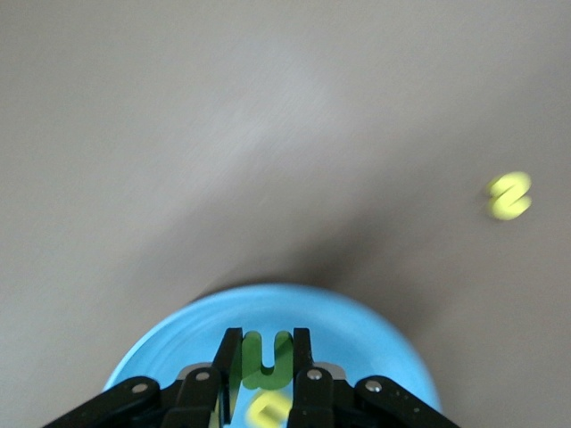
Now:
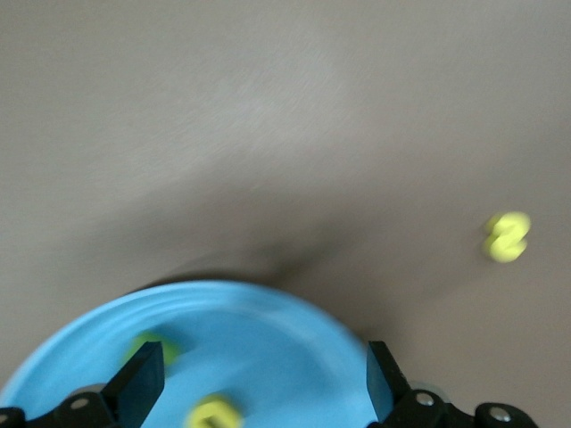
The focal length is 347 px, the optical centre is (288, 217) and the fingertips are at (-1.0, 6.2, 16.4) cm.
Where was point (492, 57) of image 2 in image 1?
[458, 32]
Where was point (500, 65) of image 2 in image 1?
[466, 38]
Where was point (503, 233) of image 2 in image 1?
[504, 193]
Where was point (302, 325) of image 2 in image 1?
[340, 317]
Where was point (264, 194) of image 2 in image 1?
[275, 204]
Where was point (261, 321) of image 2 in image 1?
[304, 317]
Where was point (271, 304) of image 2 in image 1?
[308, 301]
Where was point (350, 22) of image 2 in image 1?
[318, 35]
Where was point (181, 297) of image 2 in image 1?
[230, 305]
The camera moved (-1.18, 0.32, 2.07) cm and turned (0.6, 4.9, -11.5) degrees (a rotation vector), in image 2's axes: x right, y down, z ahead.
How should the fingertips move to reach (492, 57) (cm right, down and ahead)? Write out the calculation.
Match in image 1: (458, 32)
Lens distortion: small
Without the rotation = (458, 32) rotated by (-0.6, -4.9, 11.5) degrees = (453, 77)
Shift in x = 453 − 492 = -39 px
Pixels from centre = 453 − 288 = 165 px
Depth = (focal length × move right − pixels from centre × move ahead) / shift = (347 × (-1.18) − 165 × 2.07) / (-39) = (-409.46 − 341.55) / (-39) = -751.01 / (-39) = 19.3 cm
Right of the camera ≈ 11.5 cm
Down from the camera ≈ -9.0 cm
From the fingertips = (right, down, depth) − fingertips = (11.5, -9.0, 19.3) − (-1.0, 6.2, 16.4) = (12.5, -15.2, 2.9) cm
Between the fingers? no
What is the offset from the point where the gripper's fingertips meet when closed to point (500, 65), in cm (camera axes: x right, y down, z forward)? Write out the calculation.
Match in image 1: (466, 38)
Lens distortion: small
Without the rotation = (466, 38) rotated by (-0.6, -4.9, 11.5) degrees = (459, 84)
Shift in x = 459 − 500 = -41 px
Pixels from centre = 459 − 288 = 171 px
Depth = (focal length × move right − pixels from centre × move ahead) / shift = (347 × (-1.18) − 171 × 2.07) / (-41) = (-409.46 − 353.97) / (-41) = -763.43 / (-41) = 18.6 cm
Right of the camera ≈ 11.5 cm
Down from the camera ≈ -8.3 cm
From the fingertips = (right, down, depth) − fingertips = (11.5, -8.3, 18.6) − (-1.0, 6.2, 16.4) = (12.5, -14.5, 2.2) cm
Between the fingers? no
